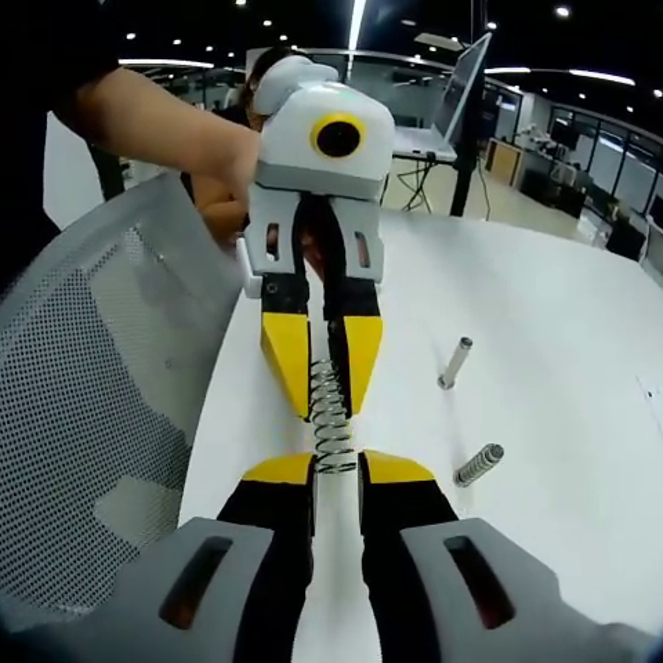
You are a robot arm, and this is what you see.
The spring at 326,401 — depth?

133 mm

